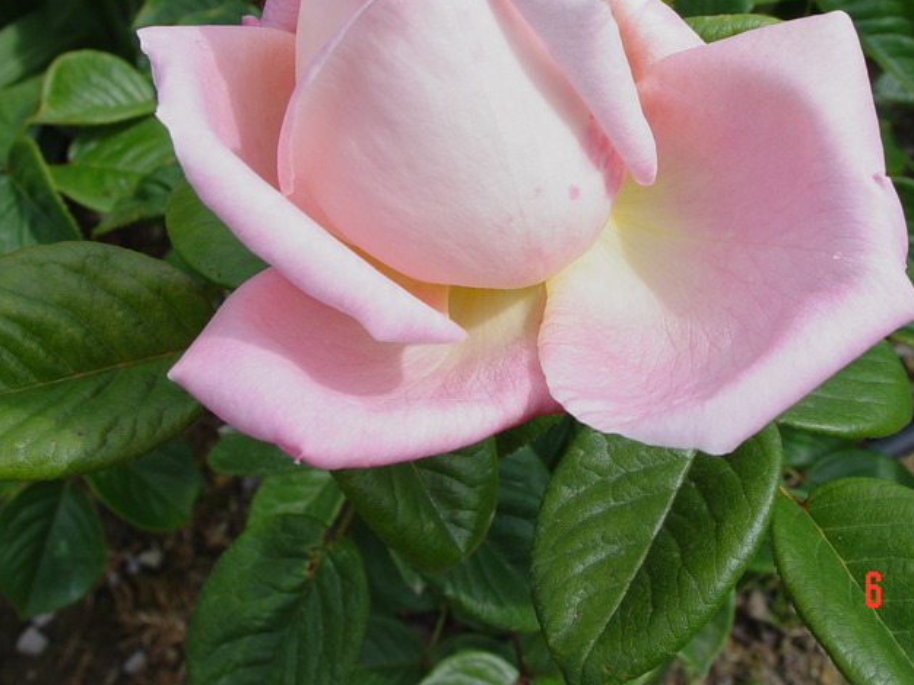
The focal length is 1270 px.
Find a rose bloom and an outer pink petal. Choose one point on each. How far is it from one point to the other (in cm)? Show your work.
Rose bloom: at (514, 173), depth ≈ 17.3 cm
Outer pink petal: at (738, 246), depth ≈ 18.4 cm
Offset in the image plane ≈ 3.4 cm
Depth offset = 18.4 - 17.3 = 1.1 cm
Straight-line distance = sqrt(offset in the image plane^2 + depth offset^2) = sqrt(3.4^2 + 1.1^2) = 3.6 cm
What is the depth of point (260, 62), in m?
0.189
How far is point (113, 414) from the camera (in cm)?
19.9
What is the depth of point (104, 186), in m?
0.317
